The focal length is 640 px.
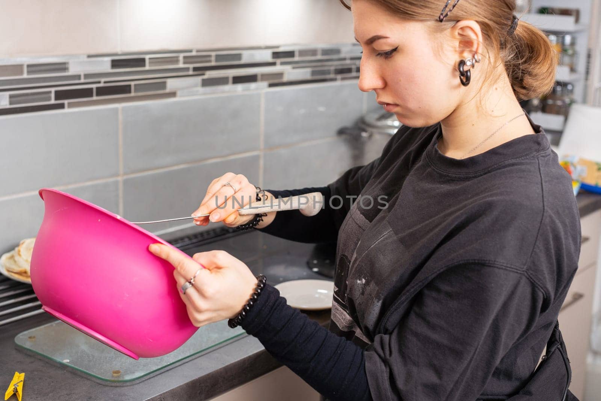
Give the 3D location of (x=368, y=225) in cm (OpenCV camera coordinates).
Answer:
(10, 4, 94)

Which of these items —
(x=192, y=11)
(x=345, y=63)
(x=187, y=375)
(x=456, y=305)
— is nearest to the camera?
(x=456, y=305)

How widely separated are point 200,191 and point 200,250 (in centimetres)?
15

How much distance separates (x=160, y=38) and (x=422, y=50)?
2.58 ft

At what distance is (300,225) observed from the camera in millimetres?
1129

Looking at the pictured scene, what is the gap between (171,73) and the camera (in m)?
1.41

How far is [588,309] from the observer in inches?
82.0

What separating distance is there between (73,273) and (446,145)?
0.50 meters

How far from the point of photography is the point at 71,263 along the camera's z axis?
74 centimetres

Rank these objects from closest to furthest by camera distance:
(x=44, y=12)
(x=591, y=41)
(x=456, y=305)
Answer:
(x=456, y=305) < (x=44, y=12) < (x=591, y=41)

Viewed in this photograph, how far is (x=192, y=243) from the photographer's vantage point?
1510mm

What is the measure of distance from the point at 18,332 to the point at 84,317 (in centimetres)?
43

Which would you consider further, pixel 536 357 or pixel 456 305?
pixel 536 357

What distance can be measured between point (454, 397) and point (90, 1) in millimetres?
975

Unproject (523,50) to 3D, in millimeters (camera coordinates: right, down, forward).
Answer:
(305, -205, 870)

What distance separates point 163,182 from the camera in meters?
1.46

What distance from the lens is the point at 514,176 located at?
2.43 ft

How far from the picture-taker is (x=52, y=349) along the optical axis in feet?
3.39

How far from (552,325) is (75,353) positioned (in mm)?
723

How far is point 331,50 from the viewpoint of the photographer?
1.79 meters

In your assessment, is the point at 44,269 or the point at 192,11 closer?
the point at 44,269

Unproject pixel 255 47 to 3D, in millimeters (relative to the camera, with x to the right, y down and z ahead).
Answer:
(-111, -378, 1574)

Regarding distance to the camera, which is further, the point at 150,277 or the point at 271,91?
the point at 271,91
